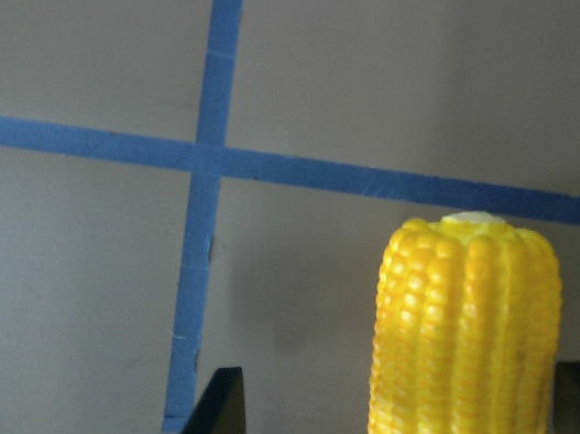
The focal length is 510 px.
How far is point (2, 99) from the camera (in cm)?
17.3
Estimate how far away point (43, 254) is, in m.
0.178
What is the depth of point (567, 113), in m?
0.171
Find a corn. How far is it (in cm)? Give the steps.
Pixel: (468, 291)
Edge pixels: (375, 330), (556, 344)
Span in pixels = sqrt((556 - 375)^2 + (344 - 330)^2) = 182 px
Real span ≈ 4.9 cm
Depth = focal length * real span / span in pixels = 510 * 4.9 / 182 = 13.7 cm
